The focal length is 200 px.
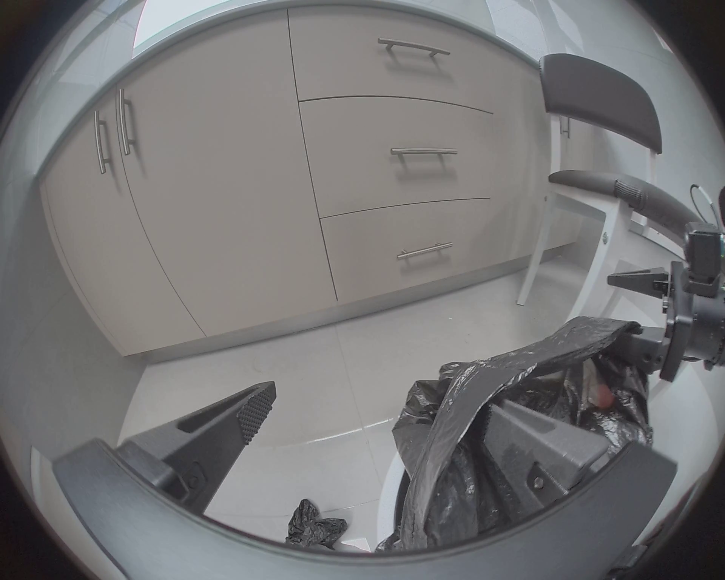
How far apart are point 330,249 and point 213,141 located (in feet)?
1.024

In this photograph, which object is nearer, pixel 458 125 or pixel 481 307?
pixel 458 125

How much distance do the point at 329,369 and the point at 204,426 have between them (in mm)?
451

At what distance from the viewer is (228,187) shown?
0.286m

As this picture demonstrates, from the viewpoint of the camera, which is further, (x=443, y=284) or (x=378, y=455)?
(x=443, y=284)

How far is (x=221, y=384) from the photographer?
0.439 m

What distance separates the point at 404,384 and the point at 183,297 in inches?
22.12

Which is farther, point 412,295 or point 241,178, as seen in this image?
point 412,295

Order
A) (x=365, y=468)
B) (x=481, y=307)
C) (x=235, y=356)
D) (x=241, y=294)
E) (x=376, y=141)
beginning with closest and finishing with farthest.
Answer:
(x=365, y=468) < (x=376, y=141) < (x=241, y=294) < (x=235, y=356) < (x=481, y=307)

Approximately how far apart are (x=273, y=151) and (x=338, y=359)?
0.485 m

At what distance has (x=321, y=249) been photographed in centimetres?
40.7

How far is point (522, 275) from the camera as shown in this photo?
0.695 m

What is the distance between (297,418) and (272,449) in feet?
0.284

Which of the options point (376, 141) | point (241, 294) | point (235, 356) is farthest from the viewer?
point (235, 356)

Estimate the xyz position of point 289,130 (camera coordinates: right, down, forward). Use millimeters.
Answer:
(-125, -279, 266)

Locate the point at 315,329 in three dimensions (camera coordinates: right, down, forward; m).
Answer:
(-0.144, 0.120, 0.595)

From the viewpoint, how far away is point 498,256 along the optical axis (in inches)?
22.46

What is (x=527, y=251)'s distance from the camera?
602 mm

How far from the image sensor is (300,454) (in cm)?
30.1

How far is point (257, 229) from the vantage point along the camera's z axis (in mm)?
345

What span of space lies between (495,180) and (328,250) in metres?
0.482

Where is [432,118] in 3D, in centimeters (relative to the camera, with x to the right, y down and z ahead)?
(14.7, -35.7, 30.5)

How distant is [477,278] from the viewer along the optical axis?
0.679 metres
